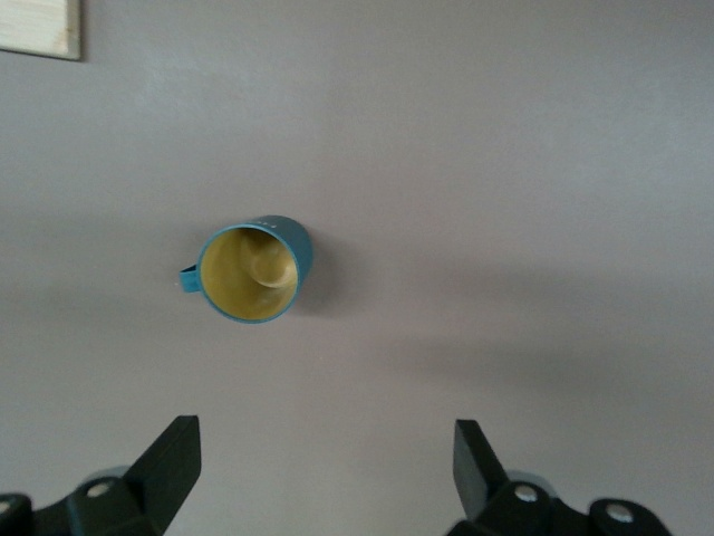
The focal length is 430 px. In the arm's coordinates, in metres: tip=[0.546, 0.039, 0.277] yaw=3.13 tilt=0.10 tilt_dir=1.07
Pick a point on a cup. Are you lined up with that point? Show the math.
Cup: at (251, 268)
Spot straight below the gripper: (359, 271)
Offset right in the image ≈ -0.111 m
Offset up in the image ≈ 0.004 m
Image right, in the arm's axes = (cos(yaw), sin(yaw)) = (cos(3.13), sin(3.13)) = (-1.000, 0.012)
Image up, in the arm's axes = (-sin(yaw), cos(yaw)) = (-0.012, -1.000)
Move = offset right × image right + offset up × image up = -0.111 × (-1.000, 0.012) + 0.004 × (-0.012, -1.000) = (0.111, -0.005) m
New position = tip + move = (0.546, 0.039) + (0.111, -0.005) = (0.657, 0.034) m
Length of the move = √(0.111² + (-0.005)²) = 0.111 m
Lined up (within 0.02 m)? 0.111 ≥ 0.02, so no
